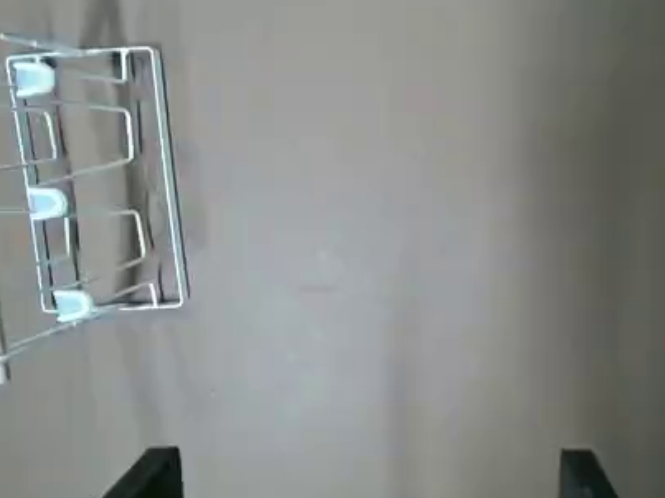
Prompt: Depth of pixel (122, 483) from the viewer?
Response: 5.1 inches.

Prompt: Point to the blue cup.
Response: I can't tell, because I don't see any blue cup.

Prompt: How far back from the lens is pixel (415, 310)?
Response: 22.7 inches.

